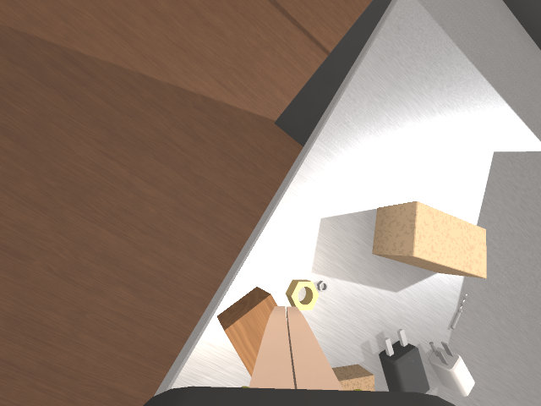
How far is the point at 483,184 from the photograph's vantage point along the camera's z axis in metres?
0.38

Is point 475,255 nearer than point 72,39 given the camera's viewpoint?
Yes

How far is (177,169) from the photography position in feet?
3.45

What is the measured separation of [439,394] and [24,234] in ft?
3.97

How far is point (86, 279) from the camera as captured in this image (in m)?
0.87

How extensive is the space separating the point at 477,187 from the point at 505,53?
33.8 centimetres

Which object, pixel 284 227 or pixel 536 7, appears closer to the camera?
pixel 284 227

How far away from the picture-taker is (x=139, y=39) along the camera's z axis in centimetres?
107.9

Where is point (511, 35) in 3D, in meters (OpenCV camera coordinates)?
(0.520, -0.360, 0.503)

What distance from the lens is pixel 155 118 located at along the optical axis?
1.05 meters

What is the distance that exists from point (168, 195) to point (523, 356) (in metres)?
1.09

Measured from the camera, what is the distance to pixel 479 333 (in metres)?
0.32

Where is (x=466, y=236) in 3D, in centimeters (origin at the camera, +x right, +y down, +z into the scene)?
(21.6, 3.7, 25.8)

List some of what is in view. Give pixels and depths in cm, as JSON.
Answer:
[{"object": "plug", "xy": [450, 370], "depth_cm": 25.5}, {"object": "box", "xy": [430, 239], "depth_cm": 23.6}, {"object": "charger", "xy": [403, 366], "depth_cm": 23.5}, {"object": "nut", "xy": [308, 295], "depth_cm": 22.9}, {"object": "block", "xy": [248, 324], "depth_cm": 17.5}]

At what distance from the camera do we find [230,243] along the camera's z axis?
1085 millimetres

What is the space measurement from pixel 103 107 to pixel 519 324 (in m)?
1.38

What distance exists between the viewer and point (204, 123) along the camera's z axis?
113.0 centimetres
